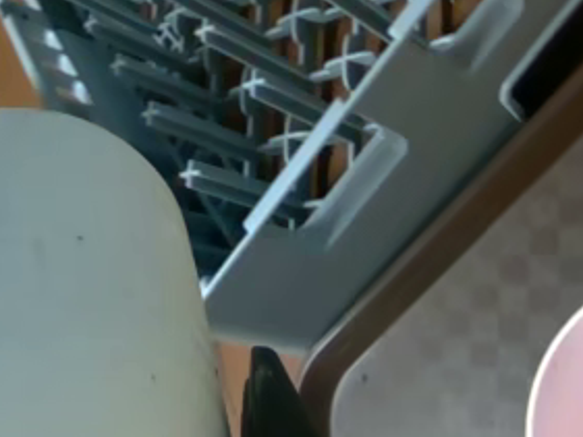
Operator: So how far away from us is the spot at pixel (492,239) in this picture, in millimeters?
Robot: The depth is 310 millimeters.
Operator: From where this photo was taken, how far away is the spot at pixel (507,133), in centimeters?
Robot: I'd estimate 30.7 centimeters.
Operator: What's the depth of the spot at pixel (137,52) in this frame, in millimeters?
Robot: The depth is 443 millimeters.
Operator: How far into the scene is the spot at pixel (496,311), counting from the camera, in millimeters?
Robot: The spot at pixel (496,311) sits about 304 millimeters away.
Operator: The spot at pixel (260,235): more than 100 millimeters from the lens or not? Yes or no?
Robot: Yes
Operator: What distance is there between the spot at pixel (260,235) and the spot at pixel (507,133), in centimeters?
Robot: Somewhere around 12.1 centimeters.
